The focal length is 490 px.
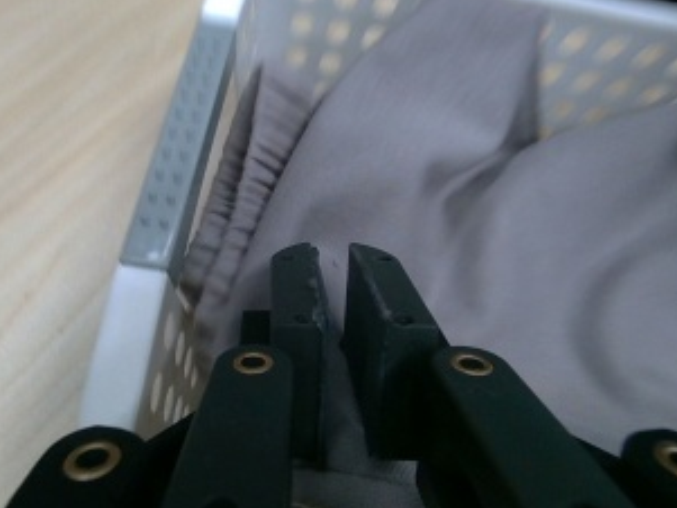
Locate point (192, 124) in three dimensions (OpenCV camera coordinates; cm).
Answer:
(-3.7, -3.3, 12.0)

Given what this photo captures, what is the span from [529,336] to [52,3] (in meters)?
0.262

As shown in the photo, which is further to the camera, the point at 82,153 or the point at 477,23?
the point at 82,153

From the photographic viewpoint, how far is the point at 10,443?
145mm

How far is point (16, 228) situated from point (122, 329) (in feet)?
0.375

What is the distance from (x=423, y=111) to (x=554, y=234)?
2.64 inches

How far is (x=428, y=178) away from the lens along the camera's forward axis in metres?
0.182

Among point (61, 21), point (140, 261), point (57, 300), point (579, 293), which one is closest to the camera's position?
point (140, 261)

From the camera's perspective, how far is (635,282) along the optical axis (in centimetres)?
18.8

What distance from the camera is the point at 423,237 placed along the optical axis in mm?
181

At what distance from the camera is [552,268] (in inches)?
7.38

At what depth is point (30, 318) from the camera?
0.531ft

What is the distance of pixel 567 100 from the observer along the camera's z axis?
0.201 meters

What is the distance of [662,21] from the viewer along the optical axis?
176 mm

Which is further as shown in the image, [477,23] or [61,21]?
[61,21]

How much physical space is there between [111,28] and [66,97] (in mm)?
48

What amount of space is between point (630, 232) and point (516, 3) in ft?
0.306

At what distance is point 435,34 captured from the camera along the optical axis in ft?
0.564

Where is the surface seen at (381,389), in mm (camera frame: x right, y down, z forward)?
(7, 22, 81)

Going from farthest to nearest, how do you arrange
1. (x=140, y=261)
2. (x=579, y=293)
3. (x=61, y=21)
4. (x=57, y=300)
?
1. (x=61, y=21)
2. (x=579, y=293)
3. (x=57, y=300)
4. (x=140, y=261)

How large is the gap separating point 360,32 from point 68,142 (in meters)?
0.127

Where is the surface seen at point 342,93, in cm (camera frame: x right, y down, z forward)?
(0.1, -5.6, 17.2)

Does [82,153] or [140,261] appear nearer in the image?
[140,261]
